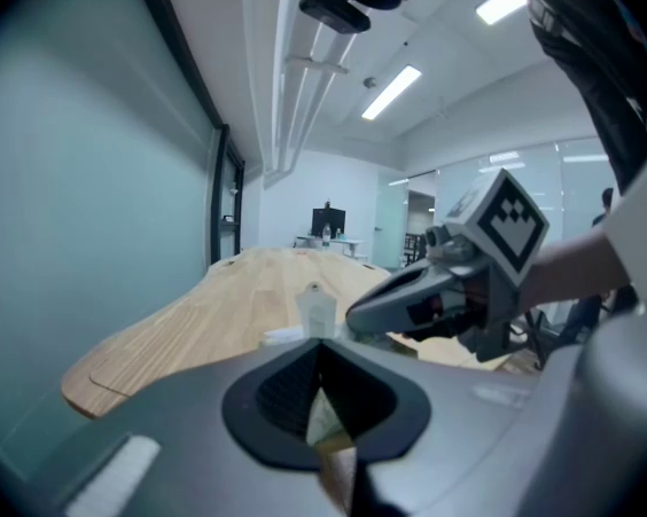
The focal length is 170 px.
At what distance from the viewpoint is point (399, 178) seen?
11.736 feet

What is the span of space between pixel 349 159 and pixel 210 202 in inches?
116.63

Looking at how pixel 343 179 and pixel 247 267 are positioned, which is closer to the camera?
pixel 247 267

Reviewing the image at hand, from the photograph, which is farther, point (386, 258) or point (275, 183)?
point (386, 258)

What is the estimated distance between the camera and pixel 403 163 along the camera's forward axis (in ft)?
11.63

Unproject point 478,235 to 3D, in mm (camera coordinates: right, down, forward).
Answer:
(111, -16, 99)

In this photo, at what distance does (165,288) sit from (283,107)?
1927mm

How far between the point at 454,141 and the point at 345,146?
218.2 cm

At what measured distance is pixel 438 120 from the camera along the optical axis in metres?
2.64

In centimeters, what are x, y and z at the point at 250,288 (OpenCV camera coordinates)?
(-19.6, 8.1, 44.1)

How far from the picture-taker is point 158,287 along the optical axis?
0.64 meters

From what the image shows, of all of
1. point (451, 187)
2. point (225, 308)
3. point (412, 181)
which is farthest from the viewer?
point (412, 181)

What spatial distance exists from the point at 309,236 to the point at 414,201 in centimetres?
272.5

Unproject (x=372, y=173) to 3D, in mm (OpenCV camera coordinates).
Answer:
(1048, -1808, 3402)

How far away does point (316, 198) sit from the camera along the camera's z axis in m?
3.20

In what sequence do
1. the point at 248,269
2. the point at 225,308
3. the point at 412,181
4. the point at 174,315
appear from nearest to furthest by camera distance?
the point at 174,315 < the point at 225,308 < the point at 248,269 < the point at 412,181

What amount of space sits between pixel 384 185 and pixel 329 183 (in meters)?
1.27

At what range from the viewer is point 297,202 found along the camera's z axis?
3.12 meters

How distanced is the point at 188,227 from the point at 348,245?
9.315ft

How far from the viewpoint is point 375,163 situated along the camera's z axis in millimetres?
3383

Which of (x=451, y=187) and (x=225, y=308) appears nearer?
(x=225, y=308)

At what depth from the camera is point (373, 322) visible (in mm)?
140

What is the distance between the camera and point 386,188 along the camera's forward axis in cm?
353.6
